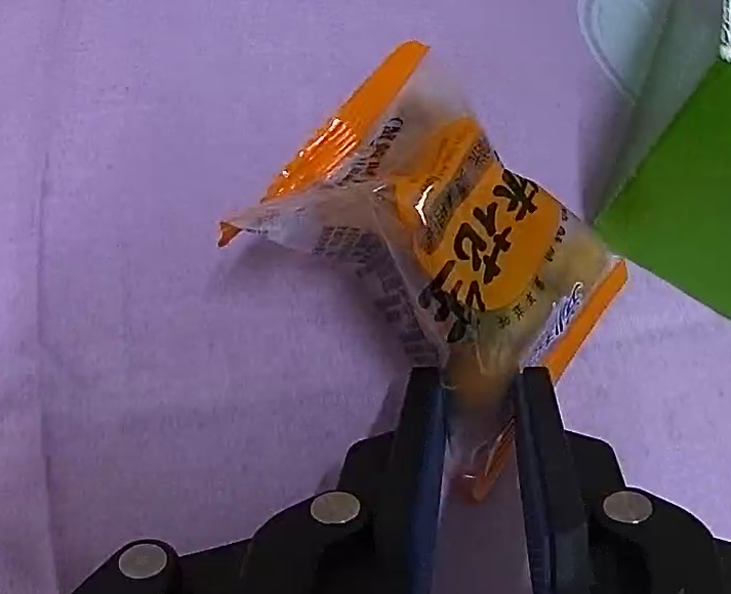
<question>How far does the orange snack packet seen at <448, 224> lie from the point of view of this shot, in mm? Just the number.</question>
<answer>107</answer>
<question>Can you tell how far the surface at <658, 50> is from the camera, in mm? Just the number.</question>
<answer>209</answer>
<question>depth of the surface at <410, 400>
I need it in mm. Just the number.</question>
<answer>102</answer>
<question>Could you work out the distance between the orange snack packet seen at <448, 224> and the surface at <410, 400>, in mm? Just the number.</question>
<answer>30</answer>
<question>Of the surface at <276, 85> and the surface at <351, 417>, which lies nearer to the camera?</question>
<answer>surface at <351, 417></answer>
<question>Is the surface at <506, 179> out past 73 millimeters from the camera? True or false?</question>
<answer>true</answer>
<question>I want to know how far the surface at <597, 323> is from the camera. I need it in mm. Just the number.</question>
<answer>148</answer>
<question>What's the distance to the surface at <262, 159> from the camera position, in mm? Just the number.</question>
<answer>153</answer>
